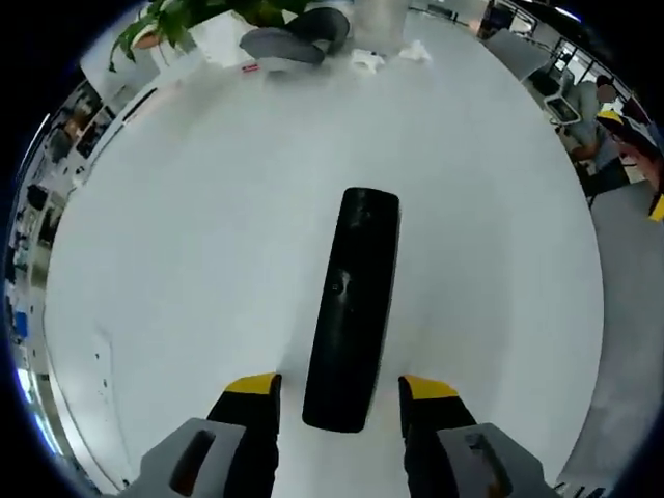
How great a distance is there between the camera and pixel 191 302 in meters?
0.13

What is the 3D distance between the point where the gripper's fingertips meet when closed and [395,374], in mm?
40

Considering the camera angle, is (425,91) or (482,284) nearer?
(482,284)

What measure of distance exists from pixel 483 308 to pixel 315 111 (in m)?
0.23

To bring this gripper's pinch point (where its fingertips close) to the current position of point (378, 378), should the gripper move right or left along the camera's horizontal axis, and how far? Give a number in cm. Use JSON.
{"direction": "right", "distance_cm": 2.4}

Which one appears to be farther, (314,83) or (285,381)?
(314,83)

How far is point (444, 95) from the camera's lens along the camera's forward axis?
0.628 ft

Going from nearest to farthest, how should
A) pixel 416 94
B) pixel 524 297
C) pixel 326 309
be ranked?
pixel 326 309 < pixel 524 297 < pixel 416 94

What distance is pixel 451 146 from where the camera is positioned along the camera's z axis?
0.550ft

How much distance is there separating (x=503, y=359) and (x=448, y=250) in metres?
0.10

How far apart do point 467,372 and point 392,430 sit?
0.07 m

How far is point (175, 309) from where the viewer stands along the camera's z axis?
0.13 metres

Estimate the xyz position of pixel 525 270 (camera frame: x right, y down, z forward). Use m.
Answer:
(0.156, 0.004, 0.140)

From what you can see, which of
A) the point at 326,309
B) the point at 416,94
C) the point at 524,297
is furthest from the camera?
the point at 416,94

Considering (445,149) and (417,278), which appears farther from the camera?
(445,149)

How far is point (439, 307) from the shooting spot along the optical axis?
0.13 meters

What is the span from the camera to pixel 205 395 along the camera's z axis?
0.386 ft

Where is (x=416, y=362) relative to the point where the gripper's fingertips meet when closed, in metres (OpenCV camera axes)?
(0.050, 0.012, 0.002)

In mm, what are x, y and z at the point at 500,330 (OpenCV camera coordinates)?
(119, 49, 129)

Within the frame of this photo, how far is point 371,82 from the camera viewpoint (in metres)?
0.19

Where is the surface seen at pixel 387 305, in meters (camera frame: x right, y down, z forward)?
(0.023, 0.021, 0.113)

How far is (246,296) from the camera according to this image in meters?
0.14

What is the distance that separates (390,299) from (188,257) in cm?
15.2

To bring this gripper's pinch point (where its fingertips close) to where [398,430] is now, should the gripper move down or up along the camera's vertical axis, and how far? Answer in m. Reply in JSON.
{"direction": "down", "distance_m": 0.061}

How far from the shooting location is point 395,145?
0.17 meters

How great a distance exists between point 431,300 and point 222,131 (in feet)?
0.82

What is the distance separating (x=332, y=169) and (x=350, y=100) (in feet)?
0.34
